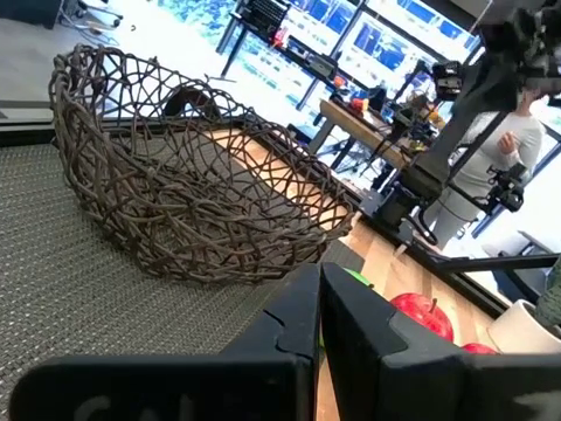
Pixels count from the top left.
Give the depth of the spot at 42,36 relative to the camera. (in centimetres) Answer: 287.3 cm
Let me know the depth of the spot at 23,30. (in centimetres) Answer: 276.2 cm
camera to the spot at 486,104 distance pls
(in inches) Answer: 18.5 in
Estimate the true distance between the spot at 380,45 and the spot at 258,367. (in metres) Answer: 3.872 m
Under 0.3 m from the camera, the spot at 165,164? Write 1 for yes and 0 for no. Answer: 0
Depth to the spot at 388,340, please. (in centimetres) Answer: 6.2 cm
